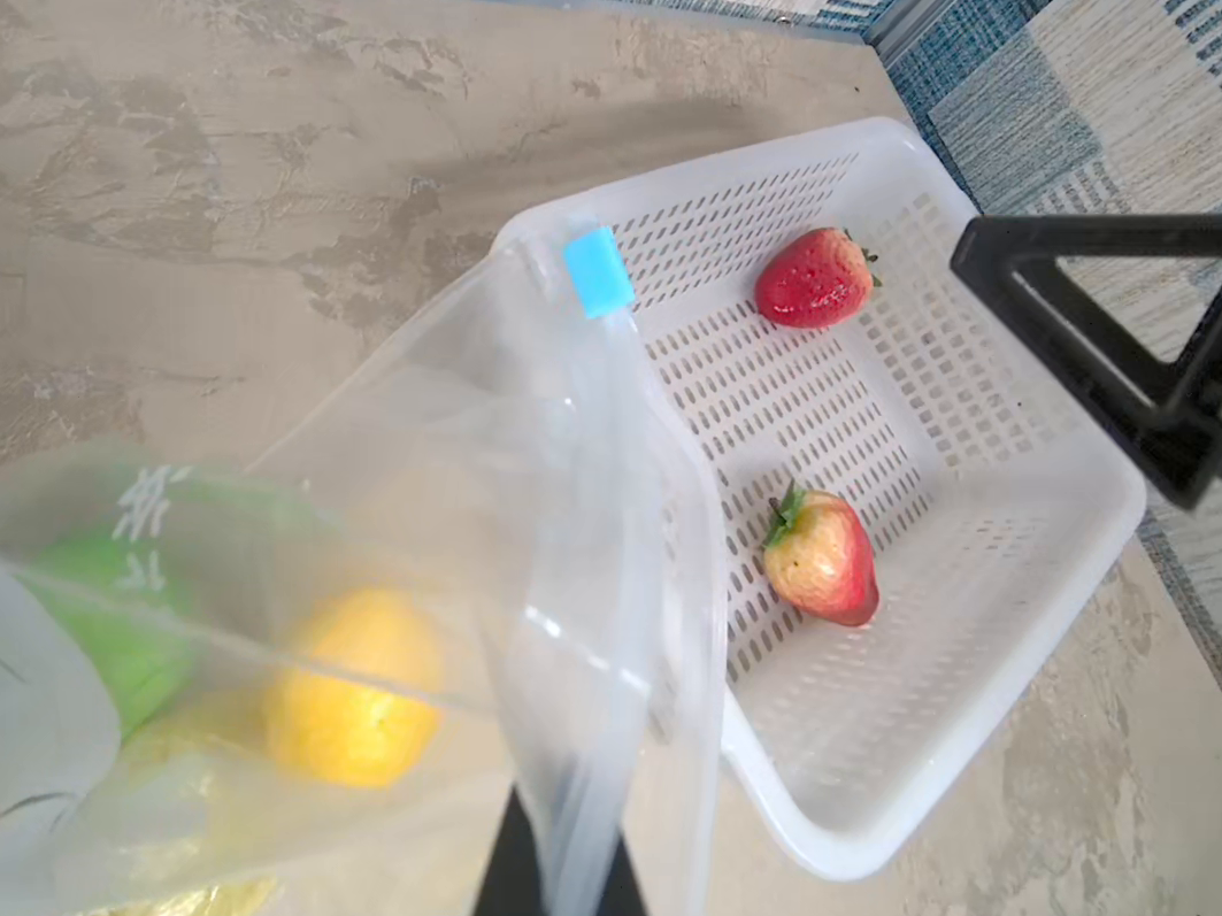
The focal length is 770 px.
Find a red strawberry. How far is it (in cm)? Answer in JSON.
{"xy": [817, 557], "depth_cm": 39.9}
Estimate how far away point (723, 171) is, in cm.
39.3
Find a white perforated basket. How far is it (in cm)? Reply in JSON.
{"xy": [901, 409], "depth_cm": 54.2}
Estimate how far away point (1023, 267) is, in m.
0.206
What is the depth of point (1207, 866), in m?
0.495
